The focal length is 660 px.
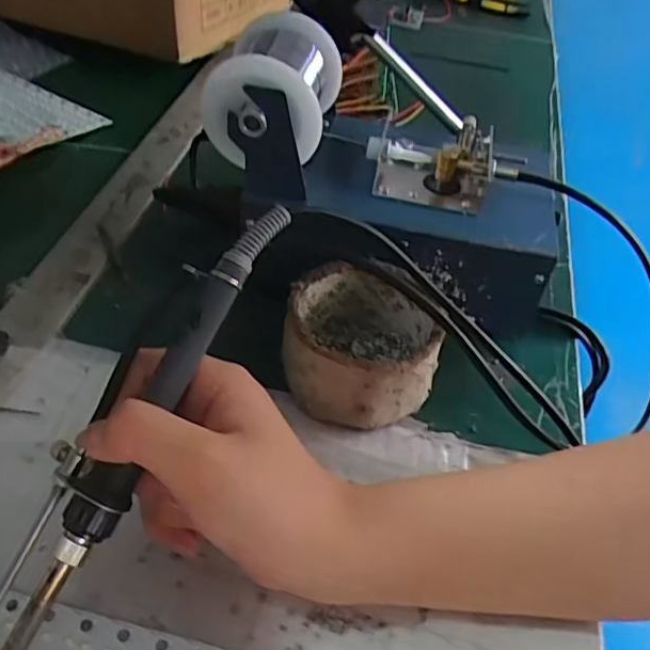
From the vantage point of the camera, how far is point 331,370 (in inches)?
12.75

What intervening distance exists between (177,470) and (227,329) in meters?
0.18

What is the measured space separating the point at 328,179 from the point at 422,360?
122mm

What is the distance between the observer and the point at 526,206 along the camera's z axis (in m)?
0.39

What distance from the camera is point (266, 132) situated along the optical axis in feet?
1.11

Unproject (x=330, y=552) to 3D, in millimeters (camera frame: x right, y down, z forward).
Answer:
(2, 86, 248)

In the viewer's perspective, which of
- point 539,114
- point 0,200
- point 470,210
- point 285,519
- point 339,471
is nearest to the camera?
point 285,519

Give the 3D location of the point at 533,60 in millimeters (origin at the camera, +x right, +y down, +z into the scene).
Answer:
(235, -298, 743)

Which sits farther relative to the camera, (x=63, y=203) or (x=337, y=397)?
(x=63, y=203)

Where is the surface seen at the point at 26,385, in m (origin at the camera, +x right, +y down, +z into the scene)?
(-0.155, 0.032, 0.343)

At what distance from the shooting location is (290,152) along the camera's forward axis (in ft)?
1.14

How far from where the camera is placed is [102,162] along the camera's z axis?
51.7cm

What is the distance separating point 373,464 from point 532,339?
14.3 centimetres

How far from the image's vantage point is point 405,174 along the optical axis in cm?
41.0

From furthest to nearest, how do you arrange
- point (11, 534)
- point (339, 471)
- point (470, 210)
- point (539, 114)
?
point (539, 114)
point (470, 210)
point (339, 471)
point (11, 534)

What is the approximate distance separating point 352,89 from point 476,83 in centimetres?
22.0

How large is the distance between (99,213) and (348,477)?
0.26 m

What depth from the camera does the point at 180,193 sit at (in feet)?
1.37

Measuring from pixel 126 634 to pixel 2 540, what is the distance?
0.232 feet

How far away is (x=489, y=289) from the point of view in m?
0.38

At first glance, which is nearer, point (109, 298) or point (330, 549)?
point (330, 549)

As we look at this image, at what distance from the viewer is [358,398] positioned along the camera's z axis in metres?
0.33

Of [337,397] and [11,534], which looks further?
[337,397]
